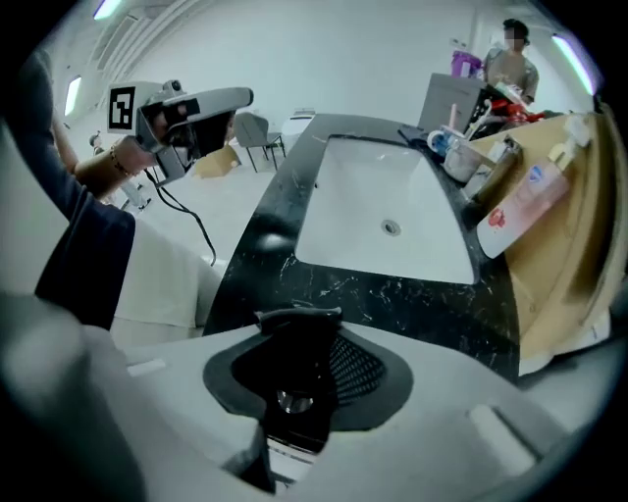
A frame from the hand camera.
1. How far does the camera sit from the spot at (394, 328)? Reply in plain English.
Along the camera's viewing axis, the spot at (394, 328) is 143 mm out.
2. Which is the far one, the spot at (241, 265) or the spot at (236, 215)? Reply in plain English.
Of the spot at (241, 265) and the spot at (236, 215), the more distant from the viewpoint is the spot at (236, 215).
3. camera to the spot at (426, 337) distance pls
Reply in plain English.
The camera depth at the spot at (426, 337) is 134 mm.
4. By how much does the camera's distance to the spot at (351, 167) exceed its distance to the spot at (291, 217)? Reply in plain English.
The camera's distance to the spot at (351, 167) is greater than its distance to the spot at (291, 217) by 95 mm.
